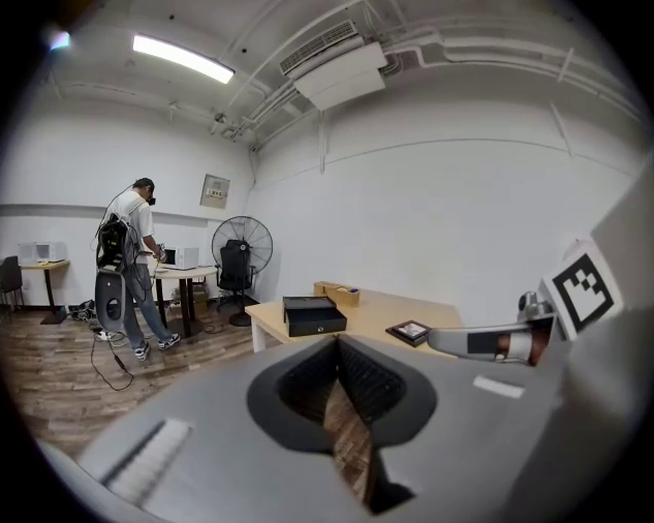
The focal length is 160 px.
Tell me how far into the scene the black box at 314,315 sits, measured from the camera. I'd estimate 0.68 m.
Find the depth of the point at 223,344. Close to 1.37 m.
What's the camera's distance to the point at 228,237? Its depth is about 2.09 m.
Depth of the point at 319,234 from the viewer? Close to 1.72 m.
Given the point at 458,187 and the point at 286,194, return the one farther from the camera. The point at 286,194 is deeper.
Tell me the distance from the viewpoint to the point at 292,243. About 1.99 m.
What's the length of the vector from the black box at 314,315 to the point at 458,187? Best guess: 1.34 m.
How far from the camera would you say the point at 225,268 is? About 2.12 m.
